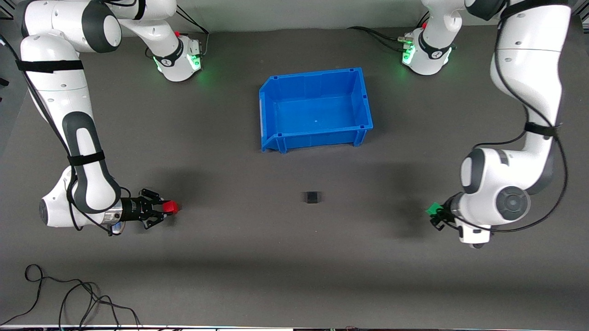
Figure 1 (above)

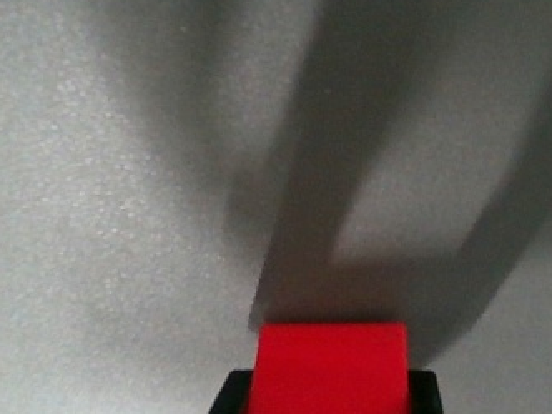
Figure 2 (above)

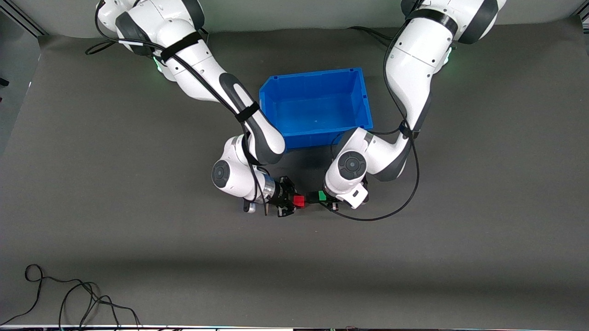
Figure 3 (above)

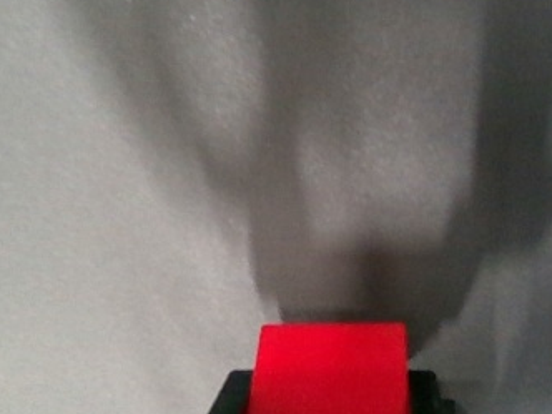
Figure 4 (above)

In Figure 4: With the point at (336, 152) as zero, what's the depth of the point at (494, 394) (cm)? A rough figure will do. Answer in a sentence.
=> It's 5 centimeters farther away.
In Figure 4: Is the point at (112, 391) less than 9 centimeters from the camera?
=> Nope.
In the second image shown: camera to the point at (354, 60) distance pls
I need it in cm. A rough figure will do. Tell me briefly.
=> Depth: 11 centimeters.
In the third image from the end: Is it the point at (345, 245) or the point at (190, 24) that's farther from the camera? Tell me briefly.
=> Looks like the point at (345, 245).
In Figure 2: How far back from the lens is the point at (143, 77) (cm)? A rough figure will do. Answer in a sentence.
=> Its depth is about 12 centimeters.
